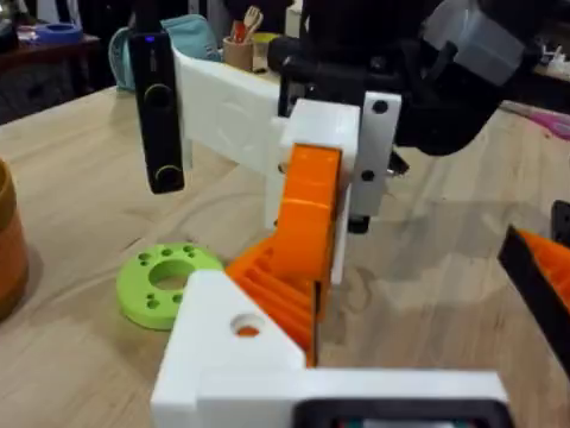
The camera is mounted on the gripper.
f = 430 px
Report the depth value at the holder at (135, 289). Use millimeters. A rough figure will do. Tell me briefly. The camera is 340 mm from the holder at (135, 289).
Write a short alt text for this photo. A wrist camera view of a white, orange and black robot gripper over a light wooden table with a green ring-shaped part on it.
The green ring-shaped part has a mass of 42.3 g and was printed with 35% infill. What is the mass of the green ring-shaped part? The green ring-shaped part has a mass of 42.3 g.
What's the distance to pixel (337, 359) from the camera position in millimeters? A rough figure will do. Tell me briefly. Roughly 321 mm.
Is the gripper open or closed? The gripper looks open, with a wide gap between the orange finger near the middle and the dark-edged one at the right edge.
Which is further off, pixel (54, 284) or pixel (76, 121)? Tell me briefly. pixel (76, 121)
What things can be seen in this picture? There are white, orange and black robot parts, a green ring with holes, part of an orange-brown round object, a wooden table, a teal bag, and a pot of utensils in the background.
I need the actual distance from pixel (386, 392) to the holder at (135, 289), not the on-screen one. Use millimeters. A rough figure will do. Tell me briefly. Looks like 298 mm.
